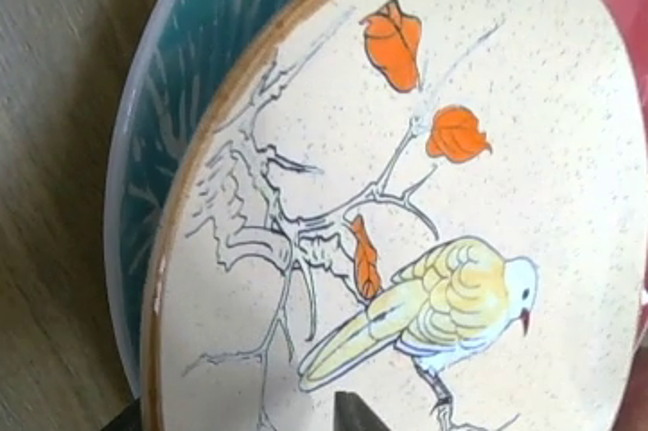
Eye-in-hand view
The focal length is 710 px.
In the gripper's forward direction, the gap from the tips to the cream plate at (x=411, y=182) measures 4 centimetres.
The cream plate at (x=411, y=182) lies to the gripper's right.
